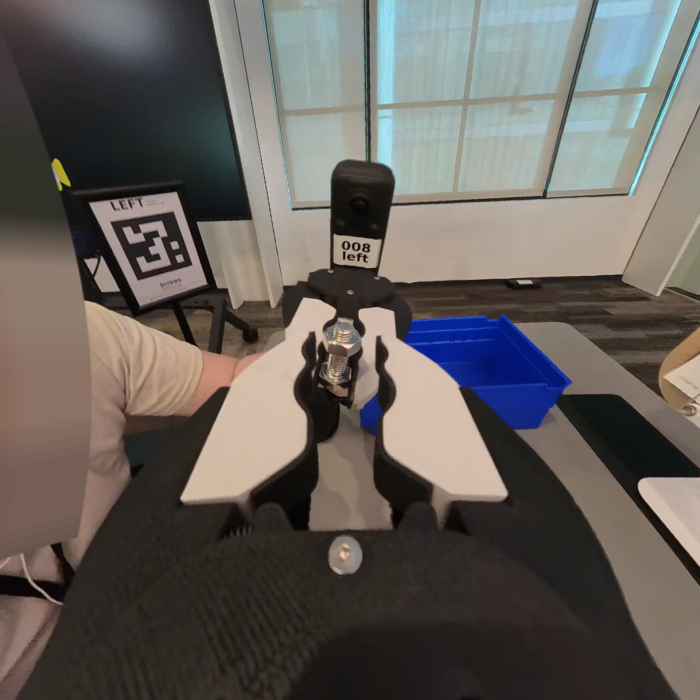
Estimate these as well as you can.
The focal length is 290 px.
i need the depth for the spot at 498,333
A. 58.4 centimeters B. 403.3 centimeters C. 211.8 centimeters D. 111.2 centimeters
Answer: A.
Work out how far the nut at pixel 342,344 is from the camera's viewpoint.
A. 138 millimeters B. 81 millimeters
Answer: A.
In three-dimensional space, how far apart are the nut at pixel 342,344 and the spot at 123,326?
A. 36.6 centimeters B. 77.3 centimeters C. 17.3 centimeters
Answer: A.
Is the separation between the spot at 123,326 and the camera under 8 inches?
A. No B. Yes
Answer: A.
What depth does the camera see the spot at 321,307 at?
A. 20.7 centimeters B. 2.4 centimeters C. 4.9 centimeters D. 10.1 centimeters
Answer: A.
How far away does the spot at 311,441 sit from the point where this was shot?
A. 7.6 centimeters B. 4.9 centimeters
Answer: A.
